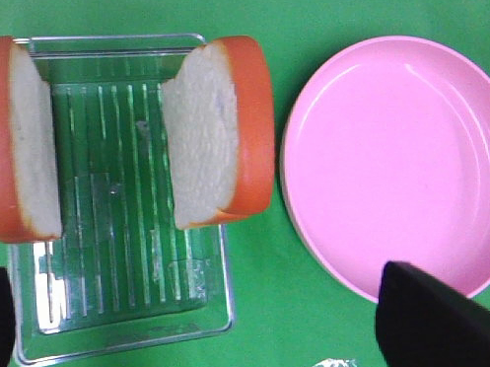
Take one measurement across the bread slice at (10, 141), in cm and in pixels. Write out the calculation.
Real size ≈ 9.7 cm
Endpoints: (1, 36), (19, 242)
Size in pixels = sqrt((19 - 1)^2 + (242 - 36)^2) = 207 px
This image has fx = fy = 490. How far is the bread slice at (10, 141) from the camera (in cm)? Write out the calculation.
Distance = focal length * real size / size in pixels = 490 * 9.7 / 207 = 23.0 cm
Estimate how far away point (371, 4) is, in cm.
42.0
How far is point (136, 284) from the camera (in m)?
0.348
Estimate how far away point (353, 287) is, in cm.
34.8
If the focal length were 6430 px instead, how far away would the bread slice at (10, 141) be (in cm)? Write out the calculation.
Distance = focal length * real size / size in pixels = 6430 * 9.7 / 207 = 301.3 cm
